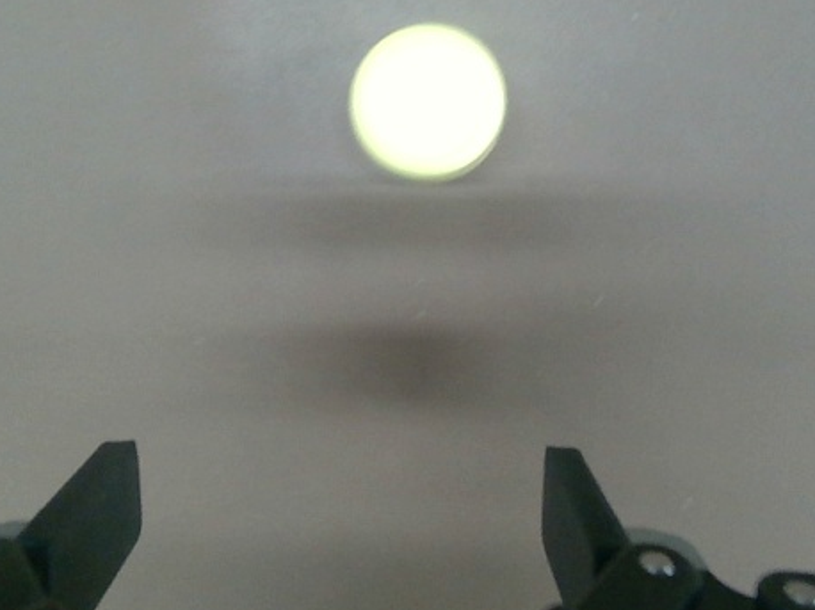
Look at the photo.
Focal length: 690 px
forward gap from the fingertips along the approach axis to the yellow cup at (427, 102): 10.1 centimetres
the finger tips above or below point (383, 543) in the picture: above
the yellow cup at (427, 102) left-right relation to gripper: right
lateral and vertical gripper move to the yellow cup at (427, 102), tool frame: 2.4 centimetres to the right, then 8.9 centimetres up
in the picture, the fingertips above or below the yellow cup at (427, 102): below
